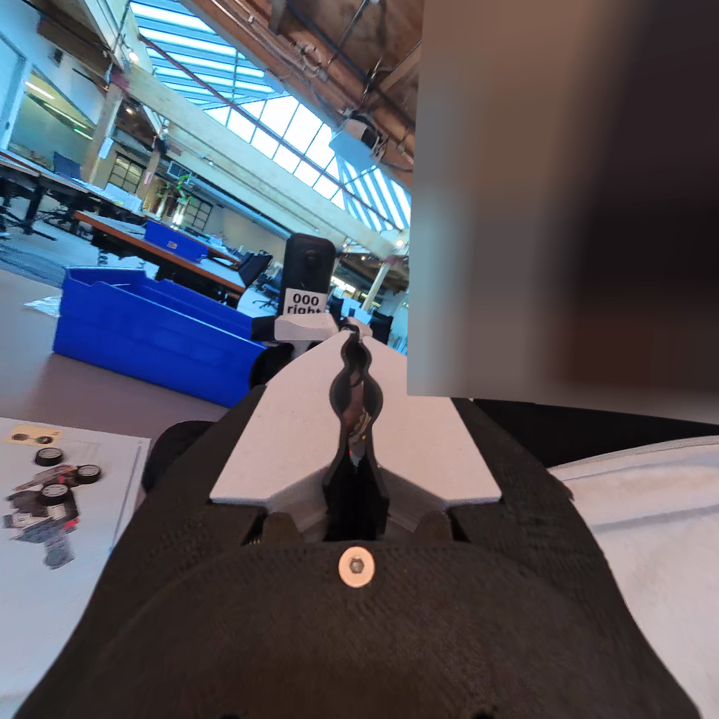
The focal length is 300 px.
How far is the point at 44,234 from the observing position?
376.3cm

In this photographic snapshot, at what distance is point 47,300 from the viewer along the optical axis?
18.61 inches

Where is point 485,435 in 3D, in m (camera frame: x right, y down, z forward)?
(0.032, 0.019, 0.078)

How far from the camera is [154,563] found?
54mm

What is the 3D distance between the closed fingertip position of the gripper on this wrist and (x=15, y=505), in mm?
232

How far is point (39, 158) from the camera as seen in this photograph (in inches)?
185.61

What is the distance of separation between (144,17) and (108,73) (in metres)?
1.059

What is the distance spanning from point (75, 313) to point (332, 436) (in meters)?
0.415

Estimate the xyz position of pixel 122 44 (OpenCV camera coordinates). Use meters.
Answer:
(-3.742, -4.984, 4.766)

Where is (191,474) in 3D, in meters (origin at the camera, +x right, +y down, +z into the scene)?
(-0.038, 0.026, 0.069)

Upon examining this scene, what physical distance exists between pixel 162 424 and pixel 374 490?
23.4 centimetres

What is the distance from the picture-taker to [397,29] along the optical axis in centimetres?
276.4

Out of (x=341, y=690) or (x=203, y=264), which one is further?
(x=203, y=264)

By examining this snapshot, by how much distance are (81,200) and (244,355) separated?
5470mm

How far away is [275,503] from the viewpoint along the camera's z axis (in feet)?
0.208

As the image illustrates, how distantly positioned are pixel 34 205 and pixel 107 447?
515.0 centimetres

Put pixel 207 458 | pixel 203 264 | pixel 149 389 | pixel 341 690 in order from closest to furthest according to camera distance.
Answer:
pixel 341 690 → pixel 207 458 → pixel 149 389 → pixel 203 264

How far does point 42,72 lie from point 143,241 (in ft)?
21.772

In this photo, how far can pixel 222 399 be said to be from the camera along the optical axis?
0.416m

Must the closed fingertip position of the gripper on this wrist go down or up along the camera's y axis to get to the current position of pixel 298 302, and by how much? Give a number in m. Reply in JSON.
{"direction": "up", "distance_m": 0.044}

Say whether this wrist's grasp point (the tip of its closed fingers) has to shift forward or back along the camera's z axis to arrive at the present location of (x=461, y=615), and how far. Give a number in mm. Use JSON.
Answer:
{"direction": "back", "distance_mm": 100}

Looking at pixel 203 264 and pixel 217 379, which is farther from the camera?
pixel 203 264

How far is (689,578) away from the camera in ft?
0.406

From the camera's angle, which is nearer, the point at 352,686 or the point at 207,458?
the point at 352,686

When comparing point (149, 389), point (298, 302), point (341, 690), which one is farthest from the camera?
point (149, 389)

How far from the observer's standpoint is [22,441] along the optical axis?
22.5cm

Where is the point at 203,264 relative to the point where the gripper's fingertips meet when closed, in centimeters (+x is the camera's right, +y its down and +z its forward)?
(-90.2, -53.9, 159.8)
